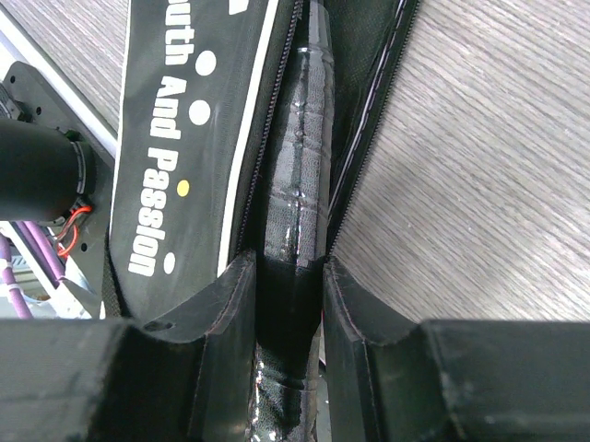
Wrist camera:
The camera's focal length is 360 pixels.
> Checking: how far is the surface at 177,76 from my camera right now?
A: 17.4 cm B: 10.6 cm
A
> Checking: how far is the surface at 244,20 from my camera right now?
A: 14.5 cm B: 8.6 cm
A
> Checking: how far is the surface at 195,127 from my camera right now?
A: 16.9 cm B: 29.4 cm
A
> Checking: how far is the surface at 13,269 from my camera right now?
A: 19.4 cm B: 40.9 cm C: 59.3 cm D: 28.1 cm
D
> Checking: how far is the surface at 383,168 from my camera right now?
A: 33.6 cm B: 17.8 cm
B
